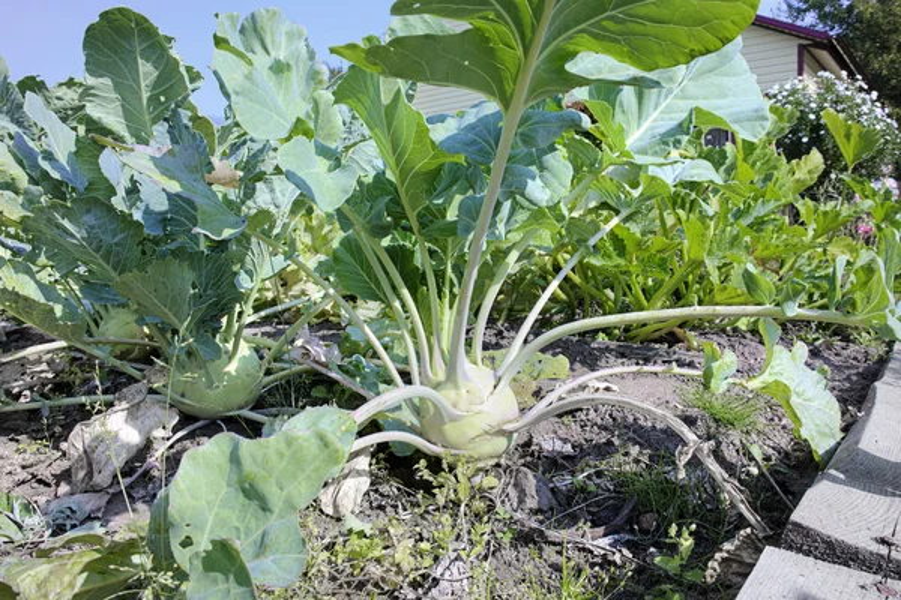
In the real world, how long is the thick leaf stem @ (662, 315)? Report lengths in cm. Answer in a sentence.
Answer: My estimate is 30.5cm.
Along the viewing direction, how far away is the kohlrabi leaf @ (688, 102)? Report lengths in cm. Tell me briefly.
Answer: 74.8cm from the camera.
